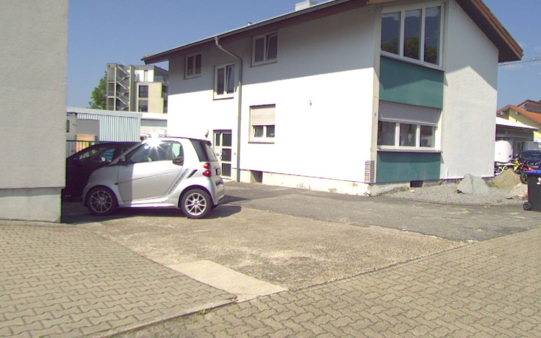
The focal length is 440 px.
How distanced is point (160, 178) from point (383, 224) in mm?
4269

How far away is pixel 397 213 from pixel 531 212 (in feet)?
9.94

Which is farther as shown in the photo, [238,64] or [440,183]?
[238,64]

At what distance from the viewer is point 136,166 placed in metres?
8.69

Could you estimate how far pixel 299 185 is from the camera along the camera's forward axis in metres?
15.1

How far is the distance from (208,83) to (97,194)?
11.4 meters

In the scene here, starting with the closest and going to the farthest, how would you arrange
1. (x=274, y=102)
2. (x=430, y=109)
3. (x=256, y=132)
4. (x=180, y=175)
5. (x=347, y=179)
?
(x=180, y=175), (x=347, y=179), (x=430, y=109), (x=274, y=102), (x=256, y=132)

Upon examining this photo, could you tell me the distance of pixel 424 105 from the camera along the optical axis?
47.5 ft

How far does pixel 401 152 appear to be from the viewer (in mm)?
13520

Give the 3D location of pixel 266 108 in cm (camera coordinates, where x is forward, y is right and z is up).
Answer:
(1653, -14, 219)

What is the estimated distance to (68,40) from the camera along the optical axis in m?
7.43

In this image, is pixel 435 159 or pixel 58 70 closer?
pixel 58 70

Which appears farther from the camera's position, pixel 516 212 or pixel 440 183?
pixel 440 183

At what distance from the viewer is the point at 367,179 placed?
12.8 metres

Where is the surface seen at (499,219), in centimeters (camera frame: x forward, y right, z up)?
(842, 438, -92)

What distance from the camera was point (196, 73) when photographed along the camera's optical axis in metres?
20.4

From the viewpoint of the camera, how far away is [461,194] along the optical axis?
40.9 feet

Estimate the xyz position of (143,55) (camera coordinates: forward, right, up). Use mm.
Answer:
(21656, -6164, 5307)

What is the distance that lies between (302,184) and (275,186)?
0.95 metres

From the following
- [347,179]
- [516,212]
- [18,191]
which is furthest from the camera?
[347,179]

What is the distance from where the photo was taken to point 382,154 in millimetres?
12999

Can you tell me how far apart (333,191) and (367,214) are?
443cm

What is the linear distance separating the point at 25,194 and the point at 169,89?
15702mm
